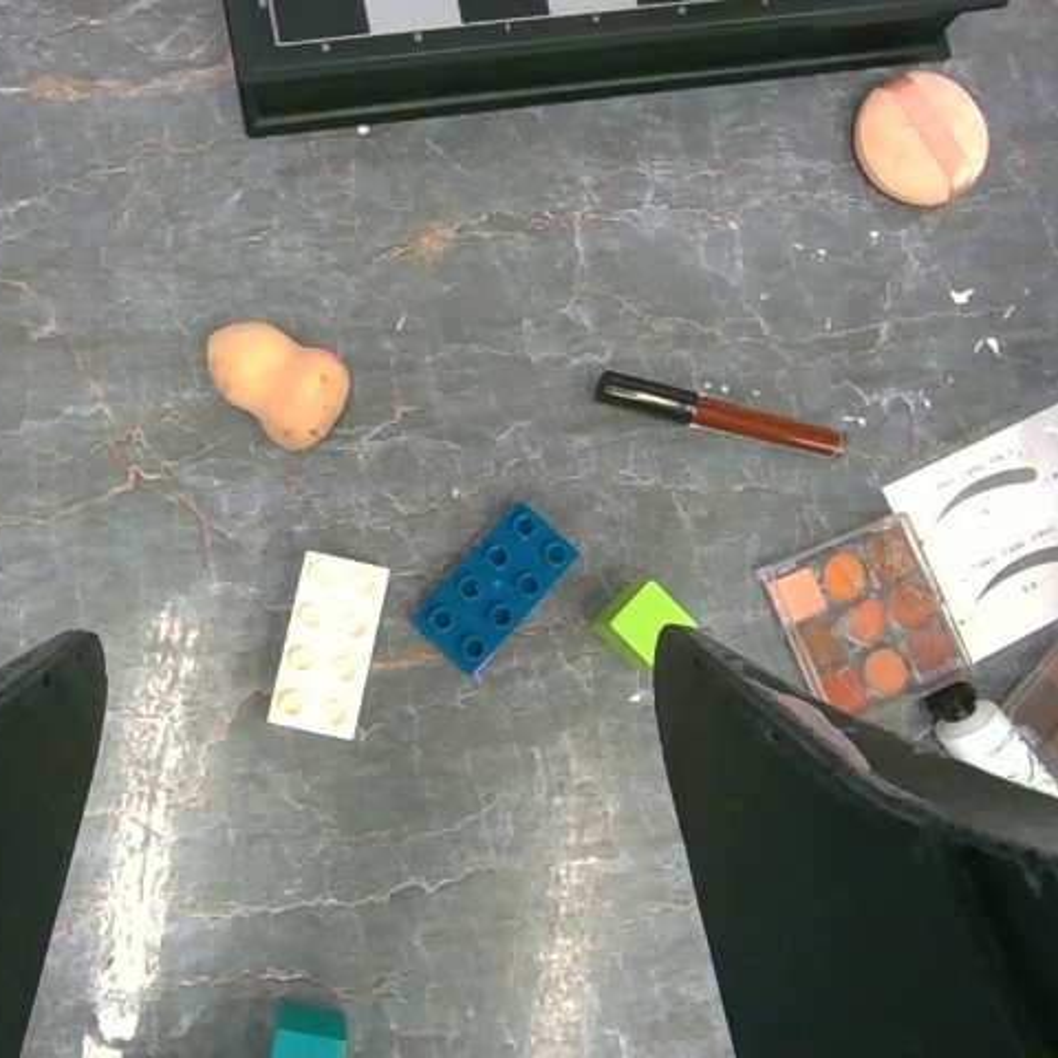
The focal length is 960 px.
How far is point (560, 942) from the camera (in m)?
0.358
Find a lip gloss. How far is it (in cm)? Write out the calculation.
Pixel: (622, 391)
Endpoints: (596, 384), (842, 446)
Size in the image = √((842 − 596)² + (446 − 384)²) = 254 px
Real size ≈ 10.4 cm
Depth = focal length × real size ÷ size in the image = 960 × 10.4 ÷ 254 = 39.3 cm
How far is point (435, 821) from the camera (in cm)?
35.9
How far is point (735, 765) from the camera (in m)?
0.115
